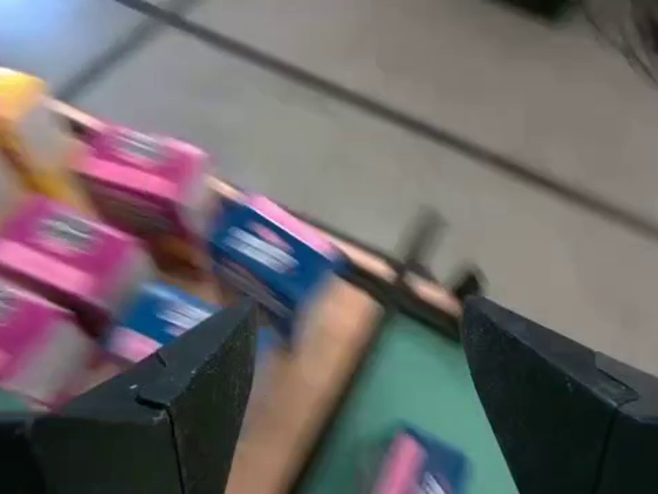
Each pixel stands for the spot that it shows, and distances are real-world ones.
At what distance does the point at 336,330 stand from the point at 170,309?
163 millimetres

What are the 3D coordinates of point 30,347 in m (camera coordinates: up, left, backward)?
(-0.049, 0.145, -0.217)

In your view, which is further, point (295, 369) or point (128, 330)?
point (295, 369)

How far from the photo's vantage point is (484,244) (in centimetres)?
133.5

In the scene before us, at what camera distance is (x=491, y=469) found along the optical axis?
375 millimetres

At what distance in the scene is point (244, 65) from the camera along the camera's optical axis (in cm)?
164.3

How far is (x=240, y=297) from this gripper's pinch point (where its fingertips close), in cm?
18.7

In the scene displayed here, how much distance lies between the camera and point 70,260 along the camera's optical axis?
24.5 centimetres

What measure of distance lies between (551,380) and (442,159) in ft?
4.977

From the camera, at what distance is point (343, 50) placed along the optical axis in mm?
1772

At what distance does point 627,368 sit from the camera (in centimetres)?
6.9

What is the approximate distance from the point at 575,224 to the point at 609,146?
462 mm

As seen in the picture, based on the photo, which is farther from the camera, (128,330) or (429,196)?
(429,196)

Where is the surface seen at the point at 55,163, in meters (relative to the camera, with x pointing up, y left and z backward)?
(0.059, 0.194, -0.317)

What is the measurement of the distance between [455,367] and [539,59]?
1.895 m

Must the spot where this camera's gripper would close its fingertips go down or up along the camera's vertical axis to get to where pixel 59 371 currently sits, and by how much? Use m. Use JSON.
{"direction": "down", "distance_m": 0.046}

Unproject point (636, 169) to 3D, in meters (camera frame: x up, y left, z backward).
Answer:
(0.281, -1.118, -1.594)

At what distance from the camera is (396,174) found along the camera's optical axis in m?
1.450

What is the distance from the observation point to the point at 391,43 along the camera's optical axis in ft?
6.006

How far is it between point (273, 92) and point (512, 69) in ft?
3.287

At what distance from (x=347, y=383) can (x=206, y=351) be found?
29.0cm

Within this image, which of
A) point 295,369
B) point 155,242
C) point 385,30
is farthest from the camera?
point 385,30

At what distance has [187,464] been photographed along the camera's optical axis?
0.066 meters

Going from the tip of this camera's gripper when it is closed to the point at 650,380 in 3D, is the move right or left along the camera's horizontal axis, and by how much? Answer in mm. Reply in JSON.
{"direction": "right", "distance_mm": 36}

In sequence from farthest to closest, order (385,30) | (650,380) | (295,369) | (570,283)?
(385,30) > (570,283) > (295,369) > (650,380)

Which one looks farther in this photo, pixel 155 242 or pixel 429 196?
pixel 429 196

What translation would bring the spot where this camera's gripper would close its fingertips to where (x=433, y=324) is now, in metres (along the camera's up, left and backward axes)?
(-0.056, -0.089, -0.319)
